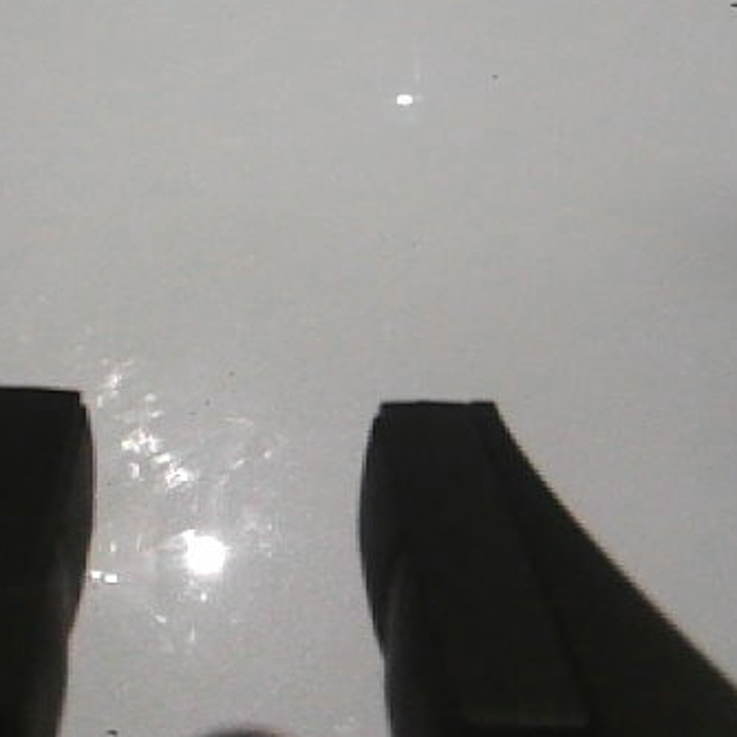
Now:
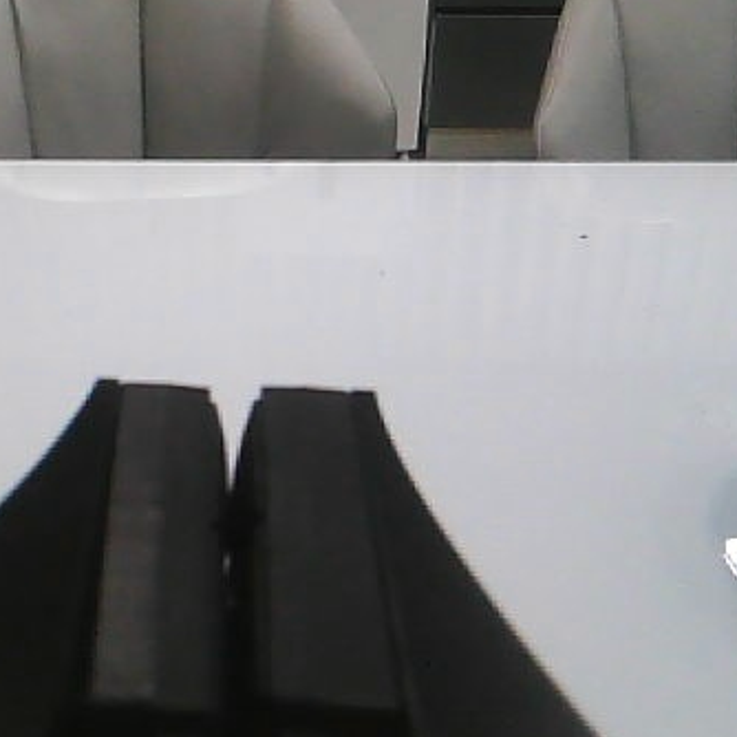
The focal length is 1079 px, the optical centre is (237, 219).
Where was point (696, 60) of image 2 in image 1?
out of view
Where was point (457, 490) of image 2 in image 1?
[575, 429]
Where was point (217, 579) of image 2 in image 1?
on the gripper
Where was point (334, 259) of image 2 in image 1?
[438, 52]
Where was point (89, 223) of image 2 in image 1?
out of view
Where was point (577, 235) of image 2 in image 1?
[725, 4]
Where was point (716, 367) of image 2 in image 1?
out of view
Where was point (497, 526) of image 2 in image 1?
[617, 483]
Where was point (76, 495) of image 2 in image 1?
on the gripper
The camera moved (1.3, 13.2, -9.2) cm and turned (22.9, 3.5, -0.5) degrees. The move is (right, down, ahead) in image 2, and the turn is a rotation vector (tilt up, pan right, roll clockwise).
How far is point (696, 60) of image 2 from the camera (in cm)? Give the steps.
Match in image 1: out of view, so can't triangulate
Depth ≈ 109.4 cm
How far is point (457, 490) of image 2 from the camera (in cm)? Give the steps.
Match in image 1: (575, 429)
Lens distortion: small
With the camera's turn undone = (575, 429) rotated by (-22.9, -3.5, 0.5) degrees = (553, 938)
Parallax in y = 938 - 490 = 448 px
Pixels from centre = 938 - 219 = 719 px
Depth = (focal length × move down - pixels from centre × move ahead) / parallax = (1079 × 13.2 - 719 × (-9.2)) / 448 = (14242.8 - (-6614.8)) / 448 = 20857.6 / 448 = 46.6 cm
